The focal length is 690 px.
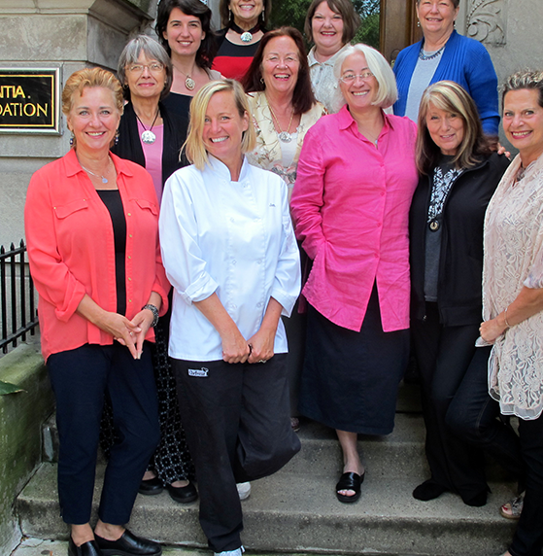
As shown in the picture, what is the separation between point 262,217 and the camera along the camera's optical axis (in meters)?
2.91

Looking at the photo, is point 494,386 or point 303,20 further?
point 303,20

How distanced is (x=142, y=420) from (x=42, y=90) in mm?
2213

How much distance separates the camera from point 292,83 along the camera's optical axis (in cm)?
351

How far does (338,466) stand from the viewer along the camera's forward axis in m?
3.67

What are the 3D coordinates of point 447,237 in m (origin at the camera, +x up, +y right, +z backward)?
(0.18, 0.79, -3.12)

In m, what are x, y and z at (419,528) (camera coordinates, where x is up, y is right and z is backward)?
(-1.18, 0.69, -3.29)

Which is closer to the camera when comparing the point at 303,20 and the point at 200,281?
the point at 200,281

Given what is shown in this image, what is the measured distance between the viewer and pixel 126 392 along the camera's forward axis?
309cm

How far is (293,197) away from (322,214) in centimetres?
16

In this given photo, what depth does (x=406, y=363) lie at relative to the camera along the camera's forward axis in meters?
3.45

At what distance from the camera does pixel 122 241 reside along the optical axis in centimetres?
296

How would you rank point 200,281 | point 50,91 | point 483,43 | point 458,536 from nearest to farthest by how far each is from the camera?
point 200,281 < point 458,536 < point 50,91 < point 483,43

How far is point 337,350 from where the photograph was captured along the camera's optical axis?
3.41 m

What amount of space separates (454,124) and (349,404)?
1438 millimetres

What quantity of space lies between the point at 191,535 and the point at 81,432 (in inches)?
32.3

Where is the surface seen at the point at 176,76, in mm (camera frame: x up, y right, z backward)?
(1133, -535, -3831)

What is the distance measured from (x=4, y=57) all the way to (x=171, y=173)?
1607 millimetres

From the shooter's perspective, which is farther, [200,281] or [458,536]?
[458,536]

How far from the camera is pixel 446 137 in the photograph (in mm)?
3102

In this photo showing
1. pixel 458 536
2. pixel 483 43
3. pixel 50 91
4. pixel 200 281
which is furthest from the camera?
pixel 483 43

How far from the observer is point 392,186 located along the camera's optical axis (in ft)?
10.5

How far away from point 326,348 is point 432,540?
1021 millimetres
